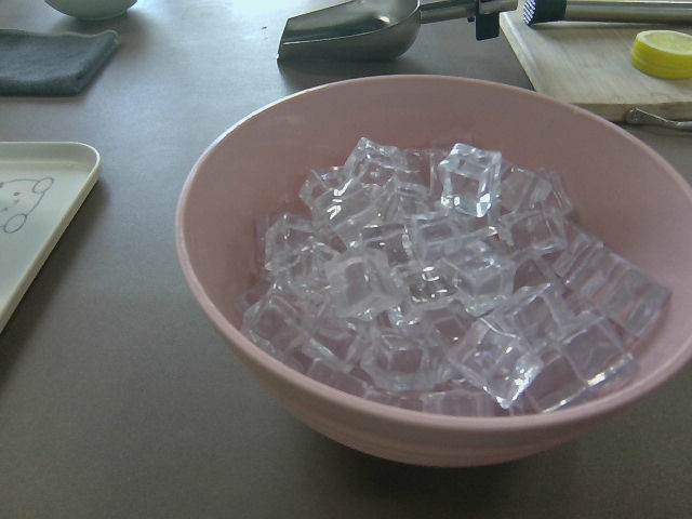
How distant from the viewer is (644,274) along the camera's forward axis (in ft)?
0.663

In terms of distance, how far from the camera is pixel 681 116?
42.1 centimetres

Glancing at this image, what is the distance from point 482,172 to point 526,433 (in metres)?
0.128

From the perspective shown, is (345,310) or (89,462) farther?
(89,462)

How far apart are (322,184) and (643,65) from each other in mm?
377

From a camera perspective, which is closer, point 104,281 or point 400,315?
point 400,315

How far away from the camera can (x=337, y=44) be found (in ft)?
1.613

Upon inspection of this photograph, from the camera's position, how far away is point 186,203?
0.638 feet

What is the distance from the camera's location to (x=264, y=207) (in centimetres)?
25.5

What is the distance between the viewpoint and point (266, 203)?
25.6 cm

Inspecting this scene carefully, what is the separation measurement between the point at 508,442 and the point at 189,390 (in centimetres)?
16.3

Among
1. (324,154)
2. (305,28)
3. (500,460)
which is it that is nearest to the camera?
(500,460)

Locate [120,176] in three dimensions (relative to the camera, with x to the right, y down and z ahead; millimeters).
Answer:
(-168, -64, 373)

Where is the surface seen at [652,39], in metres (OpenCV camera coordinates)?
(0.279, -0.204, 0.456)

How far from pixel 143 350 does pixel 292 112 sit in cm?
14.5

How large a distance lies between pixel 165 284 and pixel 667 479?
0.269 metres

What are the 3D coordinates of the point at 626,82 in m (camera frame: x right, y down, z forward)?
(0.246, -0.158, 0.440)

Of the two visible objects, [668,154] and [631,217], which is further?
[668,154]

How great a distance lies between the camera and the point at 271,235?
0.234 meters

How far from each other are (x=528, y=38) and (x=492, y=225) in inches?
14.51

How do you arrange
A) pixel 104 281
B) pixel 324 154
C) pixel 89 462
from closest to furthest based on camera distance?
pixel 89 462, pixel 324 154, pixel 104 281

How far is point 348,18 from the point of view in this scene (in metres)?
0.501

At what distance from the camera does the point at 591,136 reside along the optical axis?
0.815 ft
